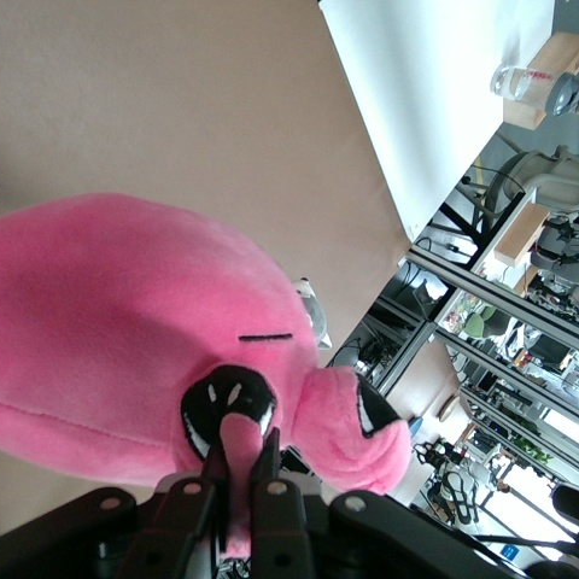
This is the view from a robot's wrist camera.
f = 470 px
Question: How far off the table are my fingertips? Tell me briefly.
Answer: To bring its tips level with the table, the hand must descend 17.3 inches.

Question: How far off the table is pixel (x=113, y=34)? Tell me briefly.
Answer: Measured up from the table, pixel (x=113, y=34) is at 0.0 inches.

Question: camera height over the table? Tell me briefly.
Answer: The lens's height over the table is 20.1 inches.

